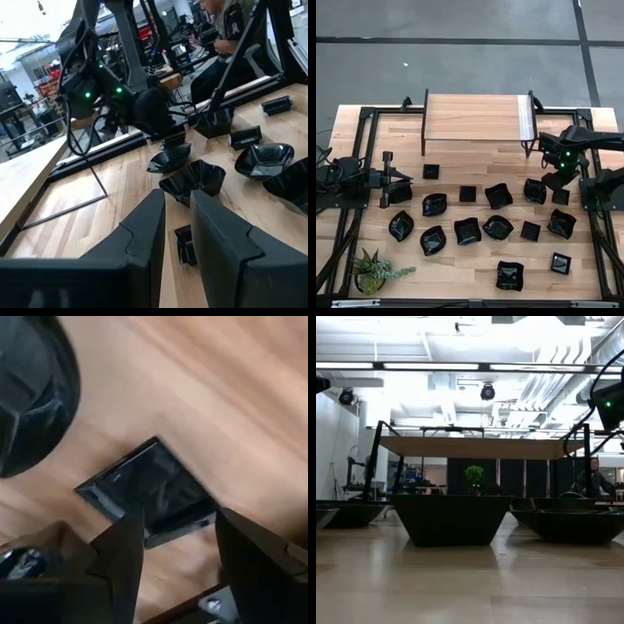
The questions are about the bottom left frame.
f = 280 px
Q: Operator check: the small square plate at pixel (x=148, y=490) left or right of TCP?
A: left
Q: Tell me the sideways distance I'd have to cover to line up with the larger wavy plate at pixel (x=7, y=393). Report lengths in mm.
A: 68 to the left
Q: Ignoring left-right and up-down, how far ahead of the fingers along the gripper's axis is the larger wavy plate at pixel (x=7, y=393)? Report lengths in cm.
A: 1.4
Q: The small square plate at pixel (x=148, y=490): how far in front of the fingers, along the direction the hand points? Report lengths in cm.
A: 4.0
